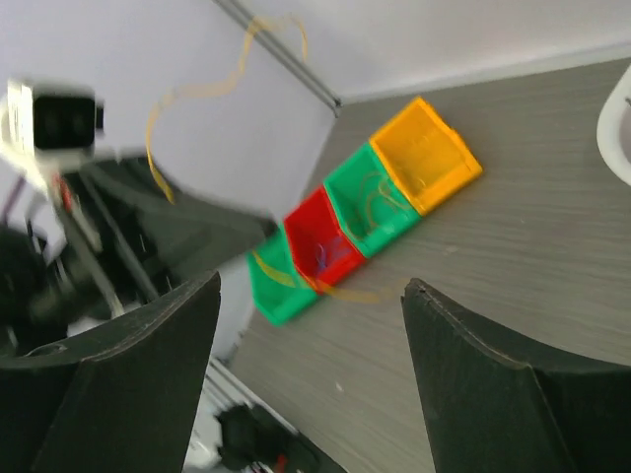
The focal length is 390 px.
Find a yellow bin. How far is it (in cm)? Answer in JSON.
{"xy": [424, 155], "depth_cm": 72.3}
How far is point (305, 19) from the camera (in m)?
0.793
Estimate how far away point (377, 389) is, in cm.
60.2
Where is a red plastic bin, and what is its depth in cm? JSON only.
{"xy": [325, 256], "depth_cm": 79.3}
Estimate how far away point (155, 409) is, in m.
0.092
